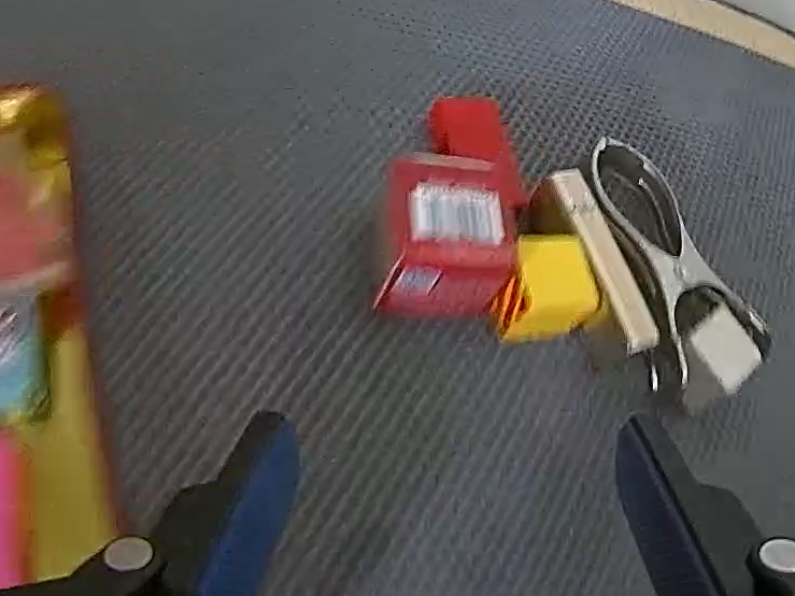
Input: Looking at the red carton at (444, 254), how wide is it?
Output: approximately 0.048 metres
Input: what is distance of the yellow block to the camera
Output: approximately 0.256 metres
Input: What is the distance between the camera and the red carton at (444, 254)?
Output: approximately 0.231 metres
